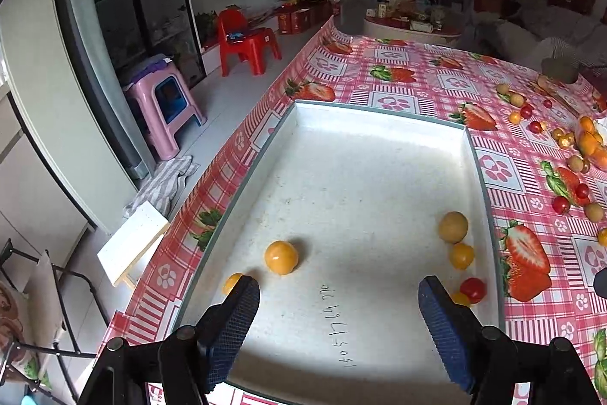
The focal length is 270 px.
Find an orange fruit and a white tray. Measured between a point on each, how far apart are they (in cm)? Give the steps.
Orange fruit: at (279, 256), depth ~ 18.3 cm
White tray: at (358, 185), depth ~ 25.3 cm
Offset across the image ~ 8.2 cm
Depth offset = 25.3 - 18.3 = 7.0 cm
Distance = sqrt(offset across the image**2 + depth offset**2) = sqrt(8.2**2 + 7.0**2) = 10.8 cm
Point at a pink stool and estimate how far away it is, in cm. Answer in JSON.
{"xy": [159, 80], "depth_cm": 95.9}
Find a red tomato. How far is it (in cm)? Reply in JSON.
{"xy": [473, 287], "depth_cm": 17.3}
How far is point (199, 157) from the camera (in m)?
1.153
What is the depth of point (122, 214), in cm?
95.9
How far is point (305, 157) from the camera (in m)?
0.281
